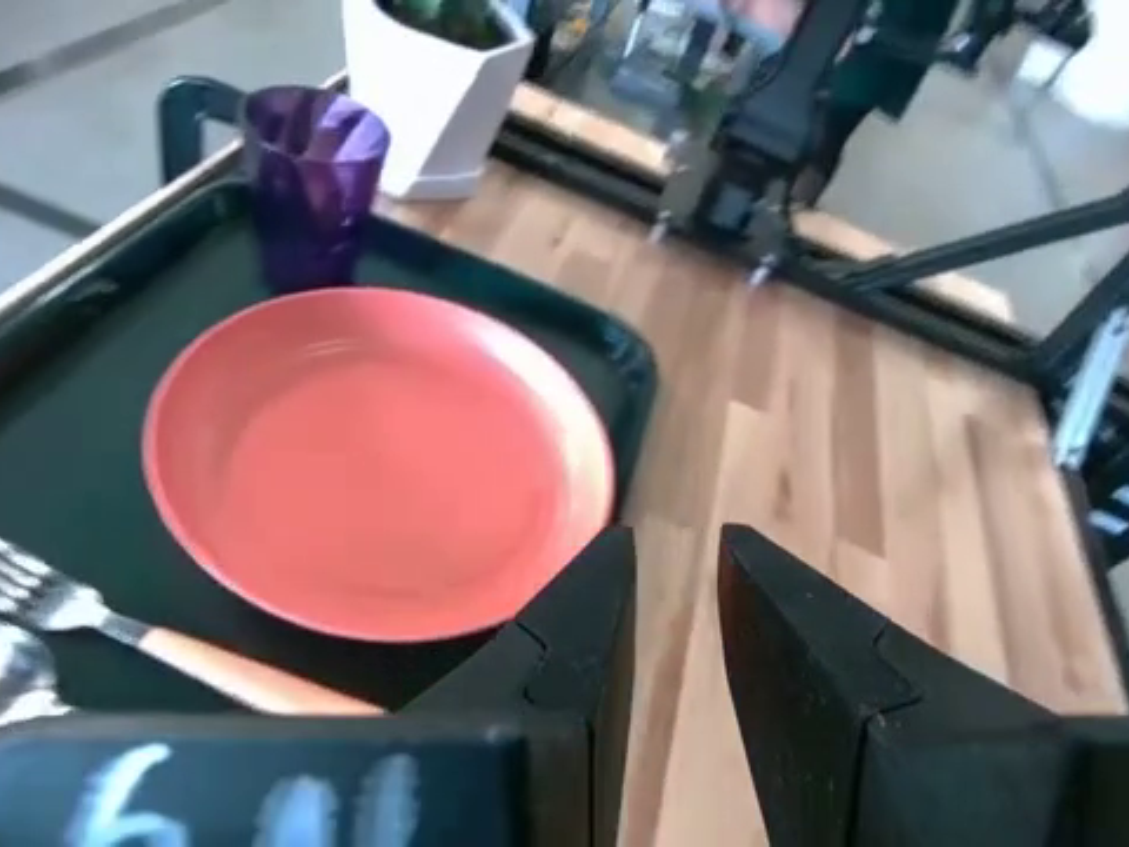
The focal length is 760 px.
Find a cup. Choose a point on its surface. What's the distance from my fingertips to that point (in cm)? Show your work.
Where the fingertips would meet: pixel (685, 563), depth: about 11.0 cm
Cup: pixel (316, 170), depth: about 44.5 cm
Forward = object depth - fingertip depth = 44.5 - 11.0 = 33.5 cm
Right of the fingertips: about -18.5 cm
Down from the fingertips: about -17.2 cm
Distance = sqrt(forward^2 + right^2 + down^2) = sqrt(33.5^2 + (-18.5)^2 + (-17.2)^2) = 42.0 cm
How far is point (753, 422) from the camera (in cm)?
59.6
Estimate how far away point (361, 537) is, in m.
0.41
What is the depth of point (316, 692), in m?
0.34
